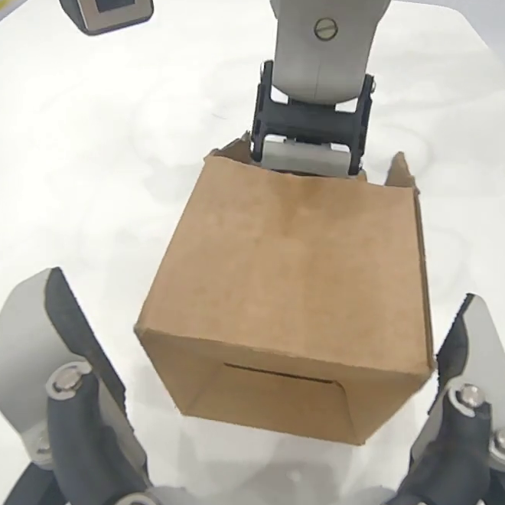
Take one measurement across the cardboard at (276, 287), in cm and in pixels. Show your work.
Physical span ≈ 7.7 cm
Opposite edges: (156, 274), (428, 304)
Apparent span = √((428 - 156)² + (304 - 274)²) = 274 px
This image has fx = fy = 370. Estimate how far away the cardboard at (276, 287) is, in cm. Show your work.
Depth = focal length · physical span / apparent span = 370 · 7.7 / 274 = 10.4 cm
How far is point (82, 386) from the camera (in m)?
0.077
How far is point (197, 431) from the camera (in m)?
0.160
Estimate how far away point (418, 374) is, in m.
0.092
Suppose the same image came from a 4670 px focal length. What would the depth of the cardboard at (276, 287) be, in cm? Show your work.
Depth = focal length · physical span / apparent span = 4670 · 7.7 / 274 = 131.2 cm
